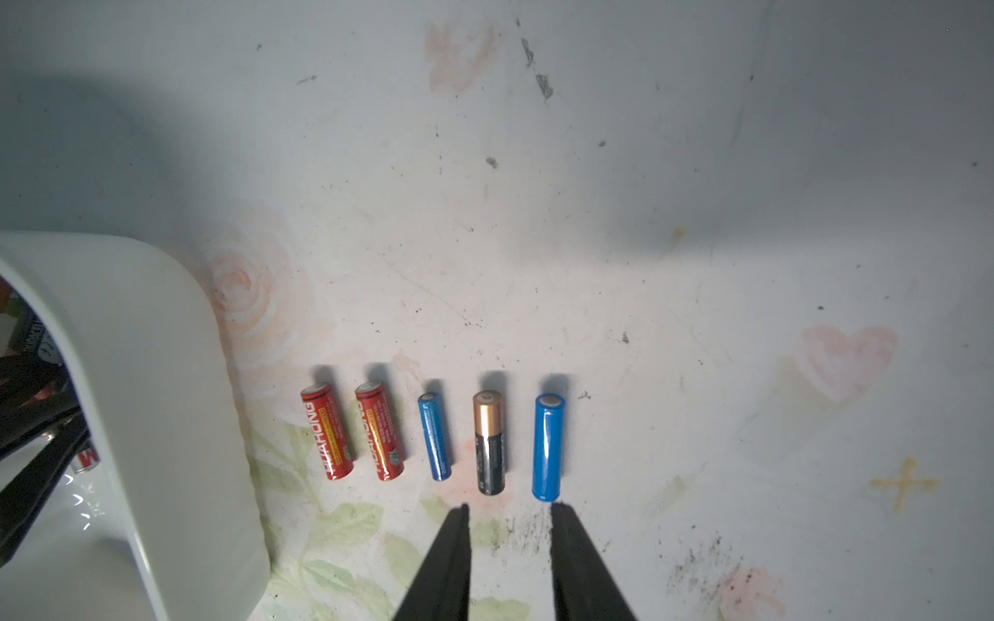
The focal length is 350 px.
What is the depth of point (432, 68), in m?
0.139
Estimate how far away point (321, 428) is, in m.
0.178
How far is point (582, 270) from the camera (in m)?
0.152
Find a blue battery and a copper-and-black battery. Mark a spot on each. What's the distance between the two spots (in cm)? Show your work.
Blue battery: pixel (550, 406), depth ≈ 15.9 cm
Copper-and-black battery: pixel (488, 402), depth ≈ 16.2 cm
Offset in the image plane ≈ 2.8 cm
Depth offset = 16.2 - 15.9 = 0.3 cm
Distance = √(offset in the image plane² + depth offset²) = √(2.8² + 0.3²) = 2.8 cm
